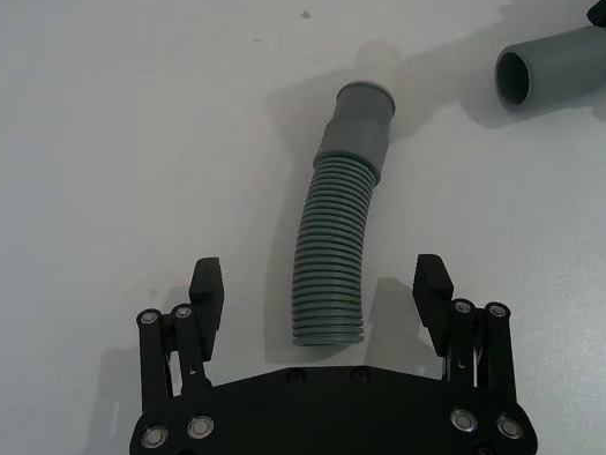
Question: How much distance separates the camera from pixel 97,278?
Answer: 5 inches

Question: What's the z-distance of pixel 252,445 from the camera?
Answer: 3 inches

Question: Out of pixel 271,73 and pixel 92,225, which one is the farther away?
Answer: pixel 271,73

Question: Distance of pixel 424,240 from the lens?
Answer: 6 inches

Question: I'd like the distance from the camera to pixel 102,223.
Answer: 5 inches

